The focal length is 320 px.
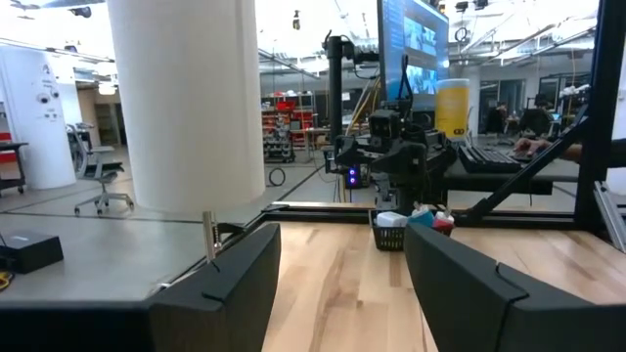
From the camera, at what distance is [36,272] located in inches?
104.53

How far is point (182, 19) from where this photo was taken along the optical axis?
0.960 ft

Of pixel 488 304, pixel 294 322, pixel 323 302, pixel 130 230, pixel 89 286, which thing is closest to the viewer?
pixel 488 304

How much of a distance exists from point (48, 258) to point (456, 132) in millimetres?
3479

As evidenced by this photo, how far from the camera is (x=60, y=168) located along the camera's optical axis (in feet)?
16.167

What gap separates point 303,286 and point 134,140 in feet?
1.040

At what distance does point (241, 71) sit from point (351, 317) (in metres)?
0.332

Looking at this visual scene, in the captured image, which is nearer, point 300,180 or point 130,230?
point 130,230

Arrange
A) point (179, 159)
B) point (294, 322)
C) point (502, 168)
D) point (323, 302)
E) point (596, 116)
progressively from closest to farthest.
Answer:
point (179, 159)
point (294, 322)
point (323, 302)
point (596, 116)
point (502, 168)

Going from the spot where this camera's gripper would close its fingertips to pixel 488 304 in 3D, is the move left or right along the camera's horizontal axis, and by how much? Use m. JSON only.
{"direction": "right", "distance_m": 0.025}

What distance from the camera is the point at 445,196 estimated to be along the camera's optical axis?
1.024 meters

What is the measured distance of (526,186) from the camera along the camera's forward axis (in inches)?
35.79

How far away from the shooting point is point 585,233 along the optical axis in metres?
0.641

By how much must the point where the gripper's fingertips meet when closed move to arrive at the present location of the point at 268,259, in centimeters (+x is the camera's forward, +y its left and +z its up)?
(-2.3, 2.3, -0.3)

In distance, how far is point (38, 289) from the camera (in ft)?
7.835

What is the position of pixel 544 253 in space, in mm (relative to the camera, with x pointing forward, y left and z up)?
(564, -411, -135)

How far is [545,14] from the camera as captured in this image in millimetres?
4592

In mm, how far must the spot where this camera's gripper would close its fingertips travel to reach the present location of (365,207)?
731

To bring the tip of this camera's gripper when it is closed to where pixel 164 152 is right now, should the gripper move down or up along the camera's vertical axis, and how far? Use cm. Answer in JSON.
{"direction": "up", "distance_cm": 4.6}

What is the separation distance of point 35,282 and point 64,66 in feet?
14.157

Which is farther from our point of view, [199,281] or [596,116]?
[596,116]

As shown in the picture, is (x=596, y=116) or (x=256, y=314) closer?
(x=256, y=314)

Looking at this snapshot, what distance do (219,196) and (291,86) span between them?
5545mm

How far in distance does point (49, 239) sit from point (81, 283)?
0.738 metres

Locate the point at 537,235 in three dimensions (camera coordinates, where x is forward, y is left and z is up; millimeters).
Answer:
(642, -454, -116)

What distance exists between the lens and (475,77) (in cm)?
491.2

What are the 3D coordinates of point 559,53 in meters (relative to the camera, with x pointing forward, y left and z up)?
(4.599, -3.587, 1.843)
